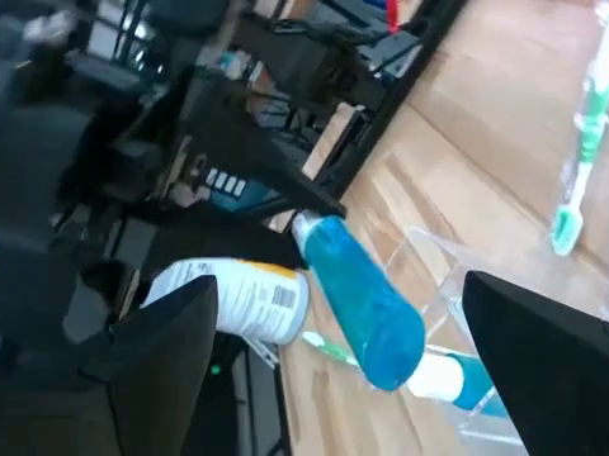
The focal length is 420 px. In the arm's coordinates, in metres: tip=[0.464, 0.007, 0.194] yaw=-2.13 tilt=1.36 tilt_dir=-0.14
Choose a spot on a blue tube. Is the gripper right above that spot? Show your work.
Blue tube: at (381, 322)
Where the gripper would land: (432, 321)
Gap right in the picture ≈ -0.010 m
Gap up in the picture ≈ 0.002 m
Picture right, in the arm's axes = (cos(yaw), sin(yaw)) = (cos(-2.13), sin(-2.13)) = (-0.531, -0.848)
Picture up, in the arm's axes = (-sin(yaw), cos(yaw)) = (0.848, -0.531)
Move = gap right × picture right + gap up × picture up = -0.010 × (-0.531, -0.848) + 0.002 × (0.848, -0.531) = (0.007, 0.007) m
New position = tip + move = (0.464, 0.007) + (0.007, 0.007) = (0.471, 0.014) m
Length of the move = √(0.007² + 0.007²) = 0.010 m
Lined up (within 0.02 m)? 0.010 < 0.02, so yes
